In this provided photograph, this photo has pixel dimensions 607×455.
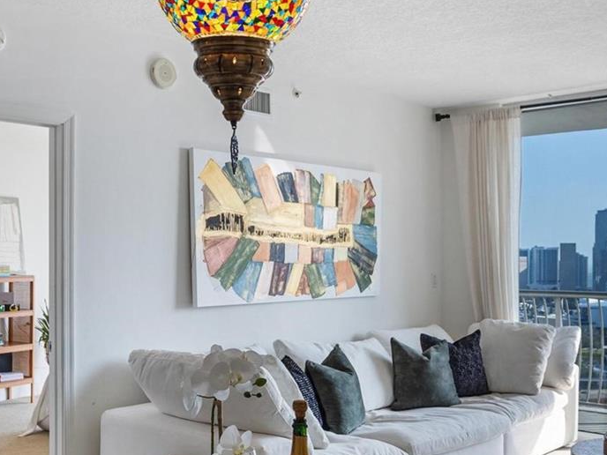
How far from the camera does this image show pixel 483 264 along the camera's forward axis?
5.99 metres

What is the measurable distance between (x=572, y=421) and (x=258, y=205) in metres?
2.75

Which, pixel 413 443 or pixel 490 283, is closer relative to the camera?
pixel 413 443

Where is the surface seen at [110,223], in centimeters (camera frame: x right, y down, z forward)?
(-97, -1, 398)

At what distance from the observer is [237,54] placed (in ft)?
4.70

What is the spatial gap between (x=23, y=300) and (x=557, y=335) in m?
4.83

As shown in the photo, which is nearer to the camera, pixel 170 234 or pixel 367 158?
pixel 170 234

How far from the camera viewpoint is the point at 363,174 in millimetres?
5532

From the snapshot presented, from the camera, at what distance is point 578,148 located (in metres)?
5.76

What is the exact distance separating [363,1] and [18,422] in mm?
4537

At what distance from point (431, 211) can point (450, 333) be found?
1002 millimetres

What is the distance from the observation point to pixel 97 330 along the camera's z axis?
3.89 m

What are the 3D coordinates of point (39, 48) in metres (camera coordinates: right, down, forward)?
(-1.24, -0.83, 3.79)

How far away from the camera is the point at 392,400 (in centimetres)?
477

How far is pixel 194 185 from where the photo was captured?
435cm

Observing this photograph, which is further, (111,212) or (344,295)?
(344,295)

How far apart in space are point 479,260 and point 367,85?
1615 mm

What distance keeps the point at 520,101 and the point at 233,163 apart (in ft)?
14.7

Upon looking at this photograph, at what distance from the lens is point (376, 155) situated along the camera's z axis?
5.72 m

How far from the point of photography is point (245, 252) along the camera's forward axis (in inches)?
182

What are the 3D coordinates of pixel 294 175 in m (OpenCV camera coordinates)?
(-0.06, -0.31, 4.97)
